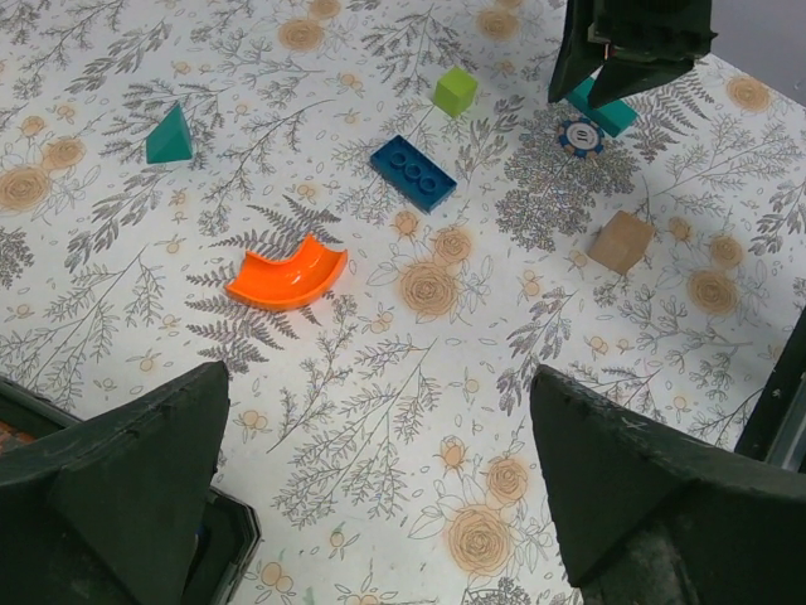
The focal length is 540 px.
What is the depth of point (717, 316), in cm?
40.6
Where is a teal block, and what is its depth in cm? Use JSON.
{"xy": [170, 135], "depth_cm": 40.6}
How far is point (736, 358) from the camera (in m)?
0.394
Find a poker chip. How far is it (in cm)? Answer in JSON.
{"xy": [578, 132], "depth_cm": 45.6}
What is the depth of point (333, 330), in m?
0.380
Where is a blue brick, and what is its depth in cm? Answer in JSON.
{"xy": [401, 163], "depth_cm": 42.1}
